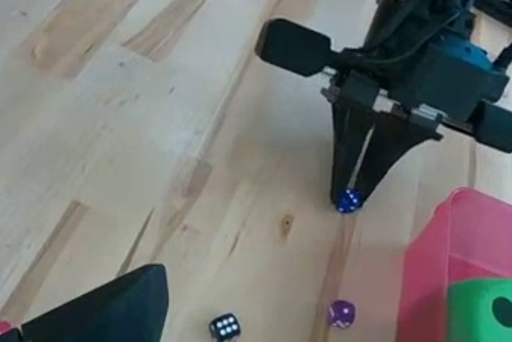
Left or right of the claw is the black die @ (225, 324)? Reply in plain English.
Relative to the end effector, the black die @ (225, 324) falls on the left.
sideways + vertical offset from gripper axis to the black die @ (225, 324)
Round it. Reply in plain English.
The sideways and vertical offset from the gripper's axis to the black die @ (225, 324) is 0.06 m to the left and 0.10 m down.
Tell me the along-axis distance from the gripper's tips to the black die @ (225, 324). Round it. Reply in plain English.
The forward distance from the fingertips along the approach axis to the black die @ (225, 324) is 0.14 m.
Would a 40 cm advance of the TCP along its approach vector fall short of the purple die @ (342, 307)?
No.
